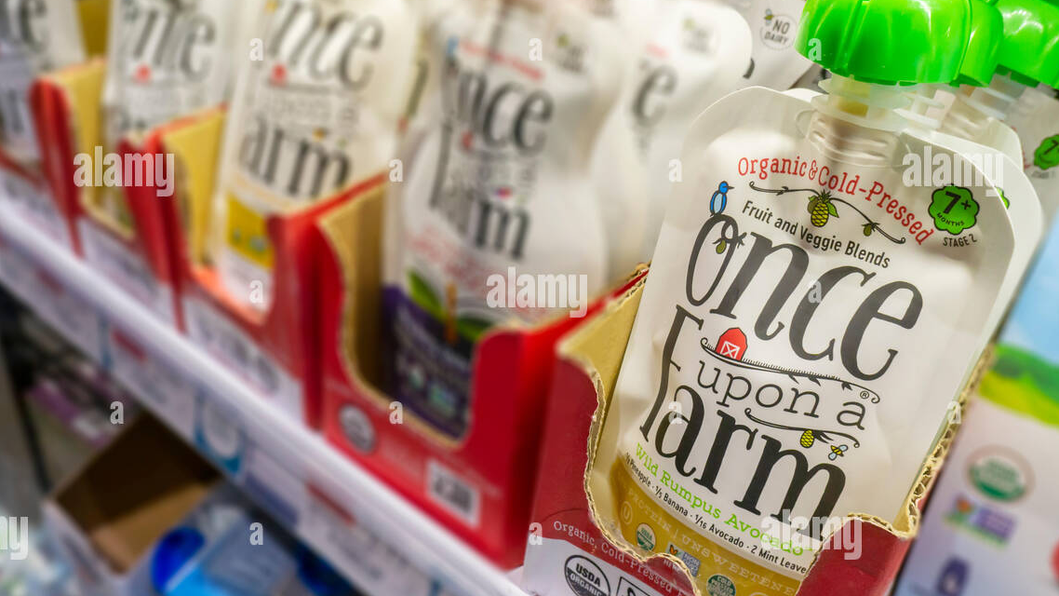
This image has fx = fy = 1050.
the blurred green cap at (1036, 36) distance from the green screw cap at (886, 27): 4.6 centimeters
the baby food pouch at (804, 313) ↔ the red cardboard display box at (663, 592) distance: 7.9 centimeters
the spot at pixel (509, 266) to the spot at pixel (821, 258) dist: 15.8 centimeters
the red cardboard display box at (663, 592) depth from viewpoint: 26.2 centimeters
